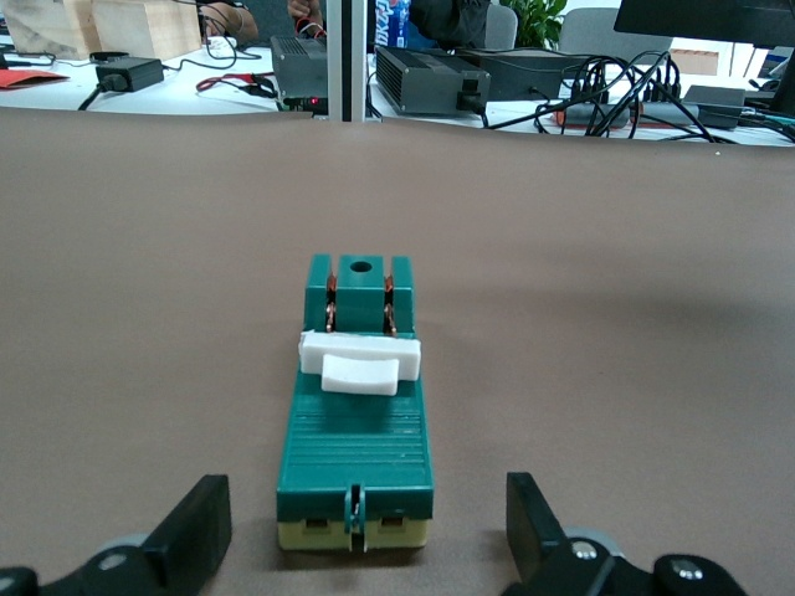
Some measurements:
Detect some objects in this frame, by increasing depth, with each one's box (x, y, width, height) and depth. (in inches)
1. black power supply box: [376, 46, 115, 69]; 23.9 in
2. black power supply box: [96, 57, 68, 35]; 26.1 in
3. black cable bundle: [487, 52, 246, 91]; 26.5 in
4. wooden block: [93, 0, 108, 60]; 32.9 in

